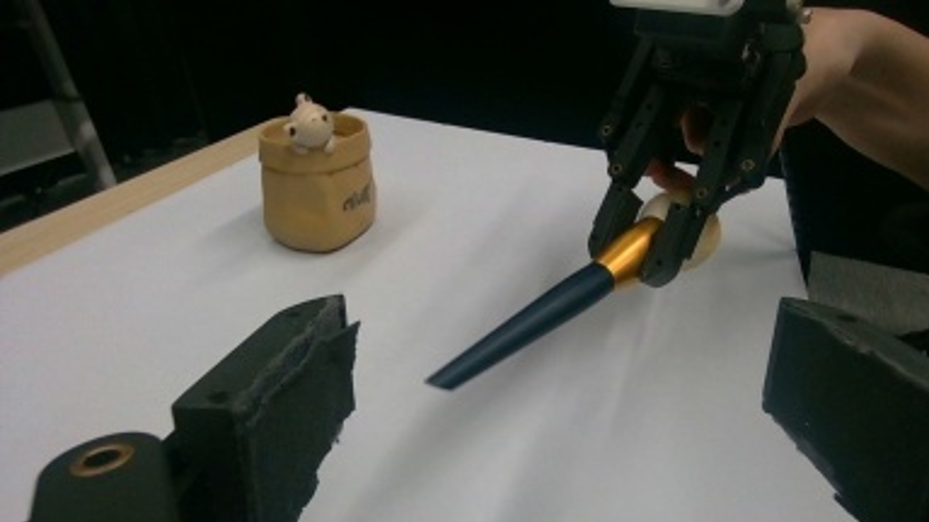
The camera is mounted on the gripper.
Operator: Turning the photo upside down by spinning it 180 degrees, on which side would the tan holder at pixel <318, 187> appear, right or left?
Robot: right
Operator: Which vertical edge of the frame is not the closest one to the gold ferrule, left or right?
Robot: left
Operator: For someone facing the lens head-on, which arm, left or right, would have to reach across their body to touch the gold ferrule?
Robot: right
